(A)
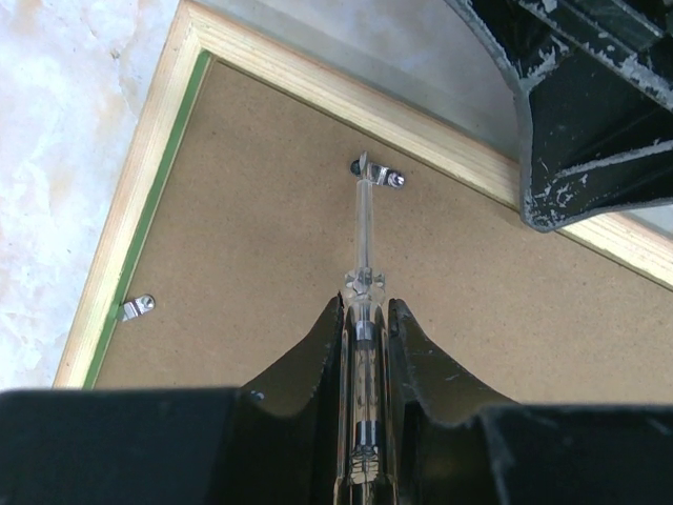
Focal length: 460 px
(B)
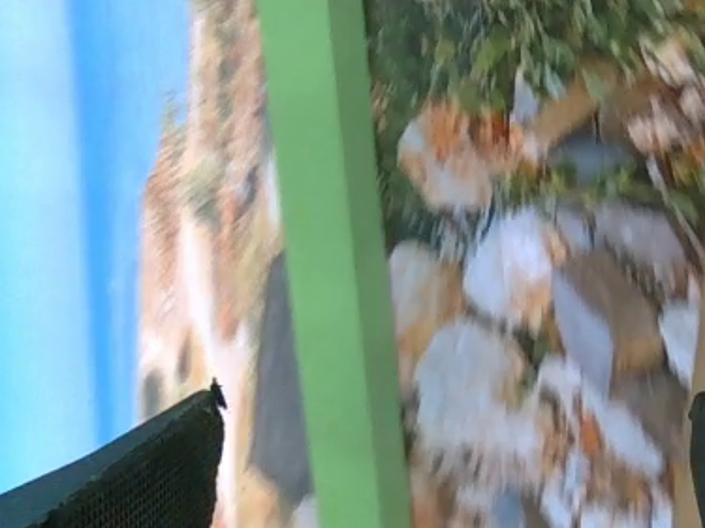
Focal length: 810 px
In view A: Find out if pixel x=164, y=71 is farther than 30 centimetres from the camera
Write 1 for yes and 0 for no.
0
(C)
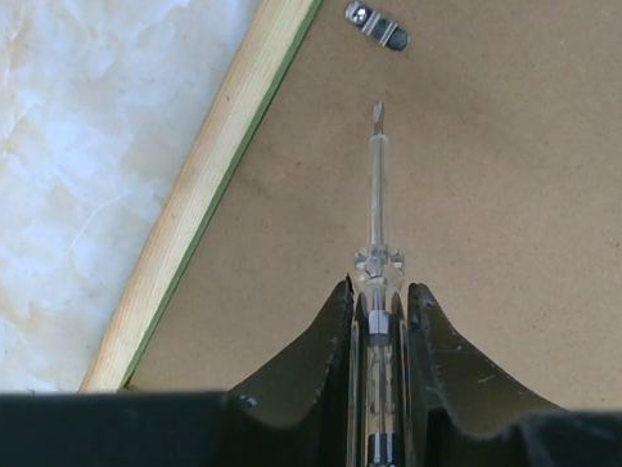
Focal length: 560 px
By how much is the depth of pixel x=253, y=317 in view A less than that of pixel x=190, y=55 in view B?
3.9 centimetres
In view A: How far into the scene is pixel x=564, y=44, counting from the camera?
9.1 centimetres
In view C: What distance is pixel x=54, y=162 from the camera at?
24.2 centimetres
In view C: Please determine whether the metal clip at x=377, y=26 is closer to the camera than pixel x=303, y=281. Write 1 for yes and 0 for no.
1
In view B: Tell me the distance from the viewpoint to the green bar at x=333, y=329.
23.5 centimetres
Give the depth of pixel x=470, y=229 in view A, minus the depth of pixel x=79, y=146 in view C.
-5.1 centimetres
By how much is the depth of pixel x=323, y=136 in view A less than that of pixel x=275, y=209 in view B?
5.9 centimetres
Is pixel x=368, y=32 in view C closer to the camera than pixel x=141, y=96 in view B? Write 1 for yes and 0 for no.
1
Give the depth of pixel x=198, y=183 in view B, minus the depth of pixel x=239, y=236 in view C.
3.7 centimetres
